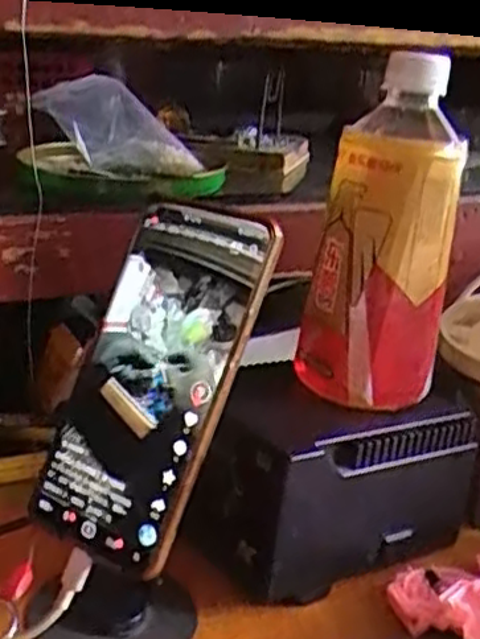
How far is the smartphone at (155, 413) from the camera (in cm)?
38.5
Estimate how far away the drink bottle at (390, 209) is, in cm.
45.0
